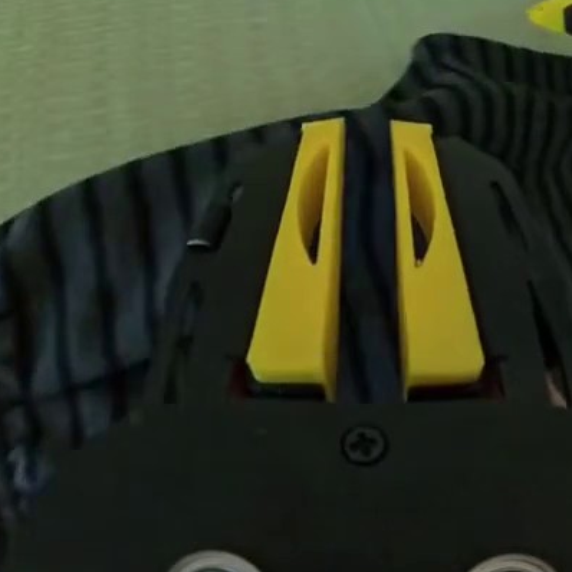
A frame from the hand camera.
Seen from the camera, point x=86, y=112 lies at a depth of 267 millimetres.
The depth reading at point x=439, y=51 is 277 millimetres.
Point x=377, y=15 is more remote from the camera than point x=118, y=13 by 41 millimetres.
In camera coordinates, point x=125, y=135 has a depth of 272 millimetres.
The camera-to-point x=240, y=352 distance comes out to 75 millimetres.
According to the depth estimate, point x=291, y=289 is 81 millimetres from the camera.
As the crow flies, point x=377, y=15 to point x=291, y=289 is 354 millimetres.
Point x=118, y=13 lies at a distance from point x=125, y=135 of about 115 millimetres.
